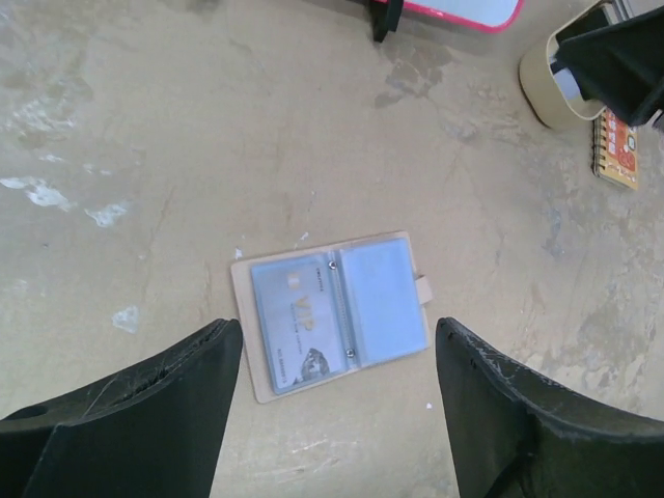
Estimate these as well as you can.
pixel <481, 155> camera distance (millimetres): 444
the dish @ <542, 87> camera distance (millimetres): 458
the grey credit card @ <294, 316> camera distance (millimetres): 338
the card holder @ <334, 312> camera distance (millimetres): 350
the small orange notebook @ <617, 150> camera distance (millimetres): 527
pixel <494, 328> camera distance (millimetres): 425
